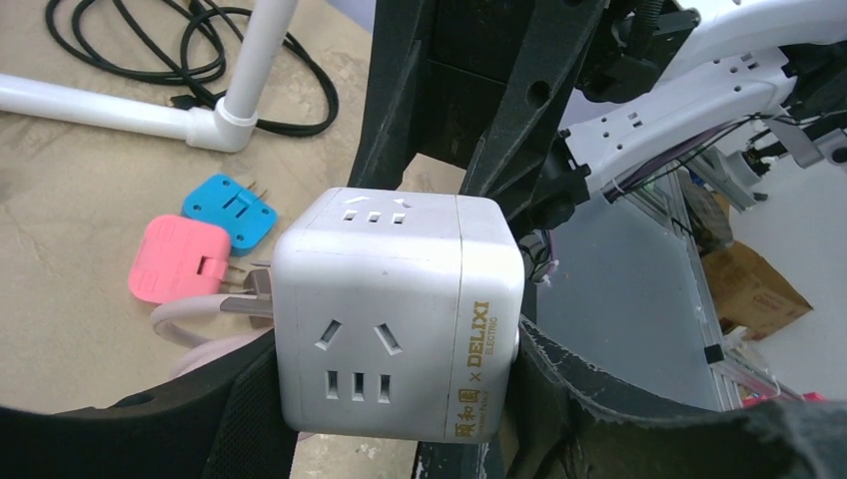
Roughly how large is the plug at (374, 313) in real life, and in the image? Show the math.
Real span ~ 5.5 cm
Opposite edges: (273, 306), (517, 323)
Apparent span = sqrt((517 - 273)**2 + (323 - 306)**2) = 245 px
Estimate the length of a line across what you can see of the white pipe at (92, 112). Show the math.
Real span ~ 2.4 cm
Opposite edges: (90, 125), (96, 93)
Apparent span = sqrt((96 - 90)**2 + (125 - 93)**2) = 33 px
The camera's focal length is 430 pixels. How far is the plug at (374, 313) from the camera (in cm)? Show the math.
Distance from the camera = focal length * real span / apparent span = 430 * 5.5 / 245 = 9.7 cm
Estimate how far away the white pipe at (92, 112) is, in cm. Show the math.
Distance from the camera = focal length * real span / apparent span = 430 * 2.4 / 33 = 31.3 cm
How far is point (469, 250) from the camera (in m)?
0.094
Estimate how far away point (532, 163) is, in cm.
18.5
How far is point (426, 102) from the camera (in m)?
0.199
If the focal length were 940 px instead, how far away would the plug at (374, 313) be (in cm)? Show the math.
Distance from the camera = focal length * real span / apparent span = 940 * 5.5 / 245 = 21.1 cm
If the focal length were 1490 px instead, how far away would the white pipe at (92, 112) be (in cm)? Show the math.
Distance from the camera = focal length * real span / apparent span = 1490 * 2.4 / 33 = 108.4 cm
